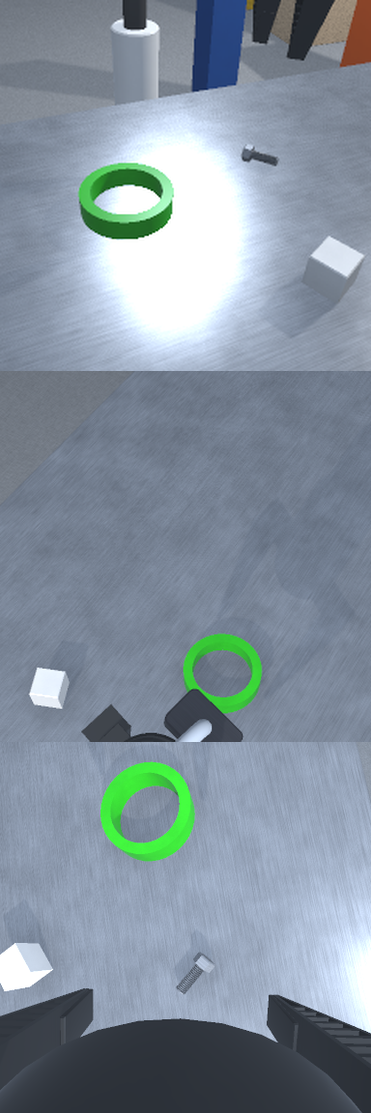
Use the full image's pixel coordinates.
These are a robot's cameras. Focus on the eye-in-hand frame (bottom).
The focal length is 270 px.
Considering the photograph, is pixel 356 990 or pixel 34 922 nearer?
pixel 356 990

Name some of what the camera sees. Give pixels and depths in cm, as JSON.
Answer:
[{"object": "bolt", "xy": [195, 972], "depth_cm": 27.2}, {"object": "cube", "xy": [20, 965], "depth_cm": 28.9}]

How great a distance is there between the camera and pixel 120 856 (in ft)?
1.032

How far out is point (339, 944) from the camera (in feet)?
0.847

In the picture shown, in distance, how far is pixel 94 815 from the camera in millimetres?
326

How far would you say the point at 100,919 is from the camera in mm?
314

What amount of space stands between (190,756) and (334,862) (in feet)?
0.634

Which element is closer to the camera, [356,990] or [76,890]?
[356,990]

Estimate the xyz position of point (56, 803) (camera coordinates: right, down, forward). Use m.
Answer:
(-0.157, -0.152, 0.338)

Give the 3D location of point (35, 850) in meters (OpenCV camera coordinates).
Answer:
(-0.184, -0.094, 0.339)

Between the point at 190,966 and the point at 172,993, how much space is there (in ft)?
0.112

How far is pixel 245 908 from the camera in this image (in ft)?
0.919

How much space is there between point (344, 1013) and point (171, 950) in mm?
178

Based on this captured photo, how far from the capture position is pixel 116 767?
12.76 inches

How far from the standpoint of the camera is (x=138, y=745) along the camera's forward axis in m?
0.320

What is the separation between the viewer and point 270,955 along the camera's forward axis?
0.271 meters

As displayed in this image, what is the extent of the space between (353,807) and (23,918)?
1.256 ft
